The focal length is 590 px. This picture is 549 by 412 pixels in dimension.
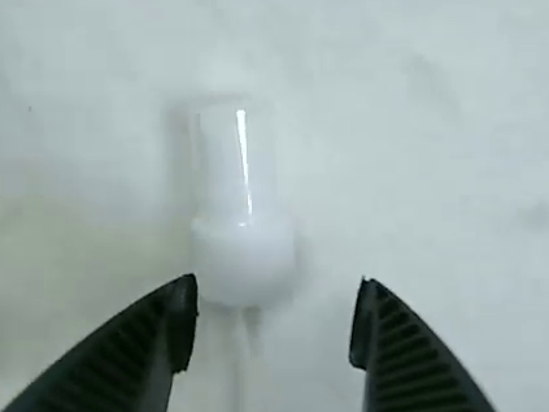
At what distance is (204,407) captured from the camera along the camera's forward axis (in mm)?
162

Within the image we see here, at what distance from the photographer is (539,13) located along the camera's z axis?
12.8 centimetres

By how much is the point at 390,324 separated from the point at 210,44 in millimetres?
69

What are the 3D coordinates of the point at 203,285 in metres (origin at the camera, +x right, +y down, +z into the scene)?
(-0.018, 0.020, 0.144)

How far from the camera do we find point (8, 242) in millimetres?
144

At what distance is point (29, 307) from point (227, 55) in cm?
8.3

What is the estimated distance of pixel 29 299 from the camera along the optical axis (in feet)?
0.491

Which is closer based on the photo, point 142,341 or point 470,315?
point 142,341

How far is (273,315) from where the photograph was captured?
15.2 cm

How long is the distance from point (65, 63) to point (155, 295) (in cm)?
5.5

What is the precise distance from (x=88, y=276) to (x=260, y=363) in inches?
2.01

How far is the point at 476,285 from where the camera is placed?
0.492ft

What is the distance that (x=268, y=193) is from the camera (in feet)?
0.456

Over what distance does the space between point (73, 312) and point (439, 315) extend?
0.311 ft

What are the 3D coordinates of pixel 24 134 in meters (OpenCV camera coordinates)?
(-0.059, -0.017, 0.135)

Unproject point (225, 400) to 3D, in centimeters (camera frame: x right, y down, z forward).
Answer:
(-1.4, 5.4, 16.1)

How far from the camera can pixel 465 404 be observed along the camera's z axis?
0.303 ft

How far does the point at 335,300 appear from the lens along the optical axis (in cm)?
15.1

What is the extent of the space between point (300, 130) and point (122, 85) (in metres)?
0.041
